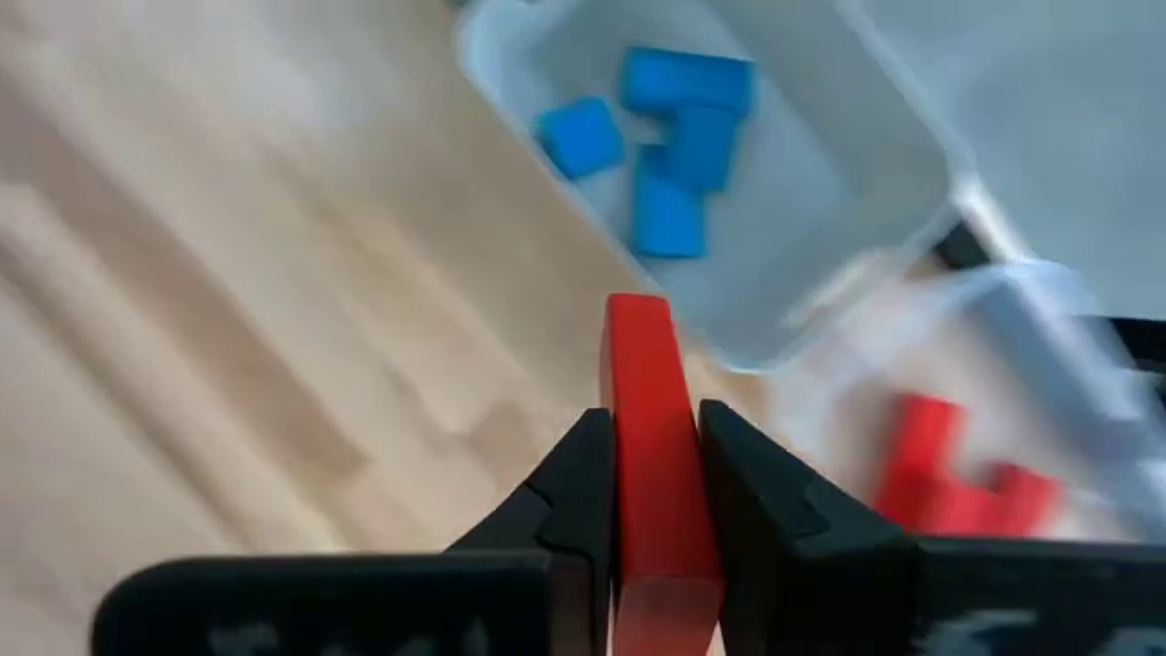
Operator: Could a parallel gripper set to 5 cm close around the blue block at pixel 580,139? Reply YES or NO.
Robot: YES.
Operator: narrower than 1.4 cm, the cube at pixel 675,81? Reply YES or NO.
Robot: NO.
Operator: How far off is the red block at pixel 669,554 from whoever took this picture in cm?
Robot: 7.5 cm.
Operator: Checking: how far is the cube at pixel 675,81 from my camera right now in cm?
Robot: 29.4 cm.
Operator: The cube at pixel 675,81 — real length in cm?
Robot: 6.6 cm.
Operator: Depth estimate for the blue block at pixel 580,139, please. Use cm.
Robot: 28.9 cm.
